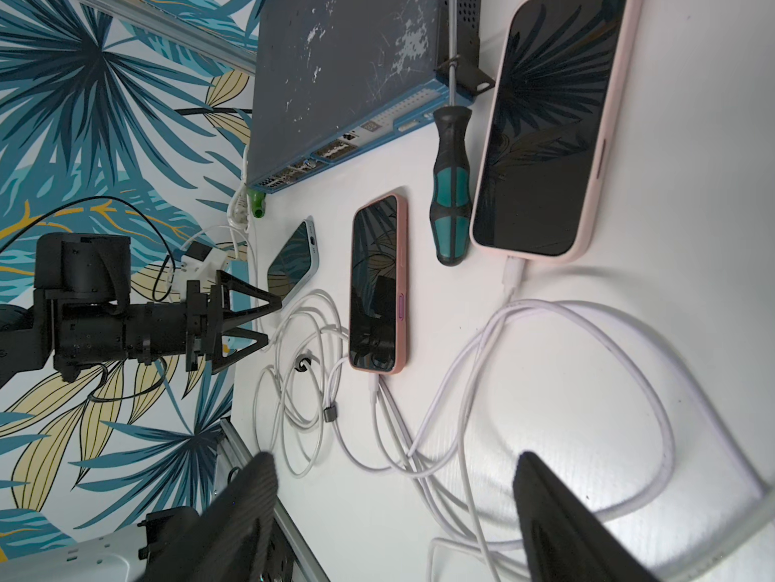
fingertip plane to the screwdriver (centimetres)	16.1
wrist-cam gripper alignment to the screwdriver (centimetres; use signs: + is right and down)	[3.6, -2.1]
